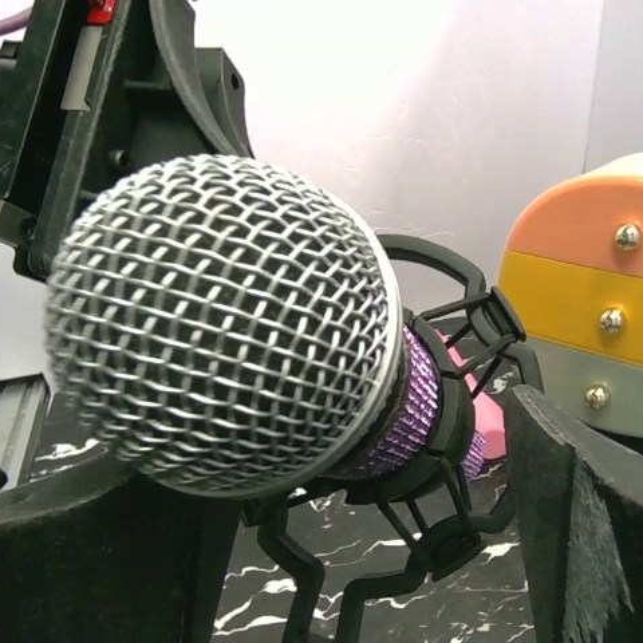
Please say if the black mic stand at pixel 449,543 is on the left or right of the tool.
right
What direction, left or right, puts the gripper in line with the purple silver-headed microphone at pixel 244,369?
left
Guess how far the black mic stand at pixel 449,543 is from the lens. [meters] Leave out the unit.
0.154
